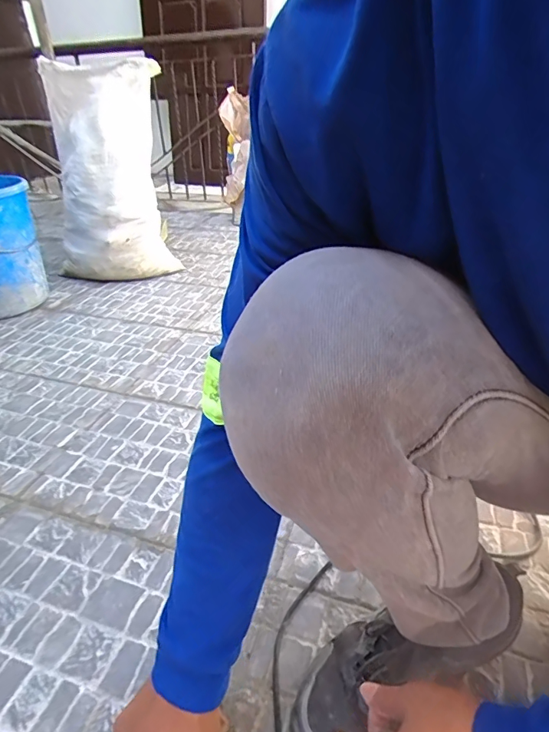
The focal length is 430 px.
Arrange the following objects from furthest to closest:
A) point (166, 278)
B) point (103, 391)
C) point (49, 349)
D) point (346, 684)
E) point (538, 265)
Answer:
point (166, 278) → point (49, 349) → point (103, 391) → point (346, 684) → point (538, 265)

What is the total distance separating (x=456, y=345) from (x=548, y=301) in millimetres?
40

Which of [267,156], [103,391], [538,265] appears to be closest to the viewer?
[538,265]

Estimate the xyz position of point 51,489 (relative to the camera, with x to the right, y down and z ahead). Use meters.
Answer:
(-0.378, 0.210, 0.723)

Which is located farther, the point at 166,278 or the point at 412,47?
the point at 166,278

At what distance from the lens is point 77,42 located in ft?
6.033

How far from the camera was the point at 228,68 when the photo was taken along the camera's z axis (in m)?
2.039

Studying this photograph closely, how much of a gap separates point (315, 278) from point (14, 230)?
121.6 cm

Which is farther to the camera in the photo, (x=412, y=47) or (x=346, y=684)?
(x=346, y=684)

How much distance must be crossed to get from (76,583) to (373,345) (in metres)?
0.601

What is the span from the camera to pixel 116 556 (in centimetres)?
61.5

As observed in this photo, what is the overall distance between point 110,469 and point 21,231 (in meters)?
0.779

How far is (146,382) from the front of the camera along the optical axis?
98.3cm

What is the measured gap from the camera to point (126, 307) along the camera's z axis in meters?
1.322

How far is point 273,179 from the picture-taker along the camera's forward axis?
0.765 ft

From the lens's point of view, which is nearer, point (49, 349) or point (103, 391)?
point (103, 391)

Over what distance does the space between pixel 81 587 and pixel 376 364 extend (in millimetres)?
592

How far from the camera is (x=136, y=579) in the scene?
58.5 centimetres

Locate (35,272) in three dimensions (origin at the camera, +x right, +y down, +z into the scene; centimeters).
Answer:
(-70.3, -27.4, 125.3)

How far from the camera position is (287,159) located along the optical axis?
0.211 metres

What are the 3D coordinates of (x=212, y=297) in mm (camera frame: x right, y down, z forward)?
(-199, -221, 1371)

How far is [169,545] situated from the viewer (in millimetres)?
629

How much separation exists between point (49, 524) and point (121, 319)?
2.333ft
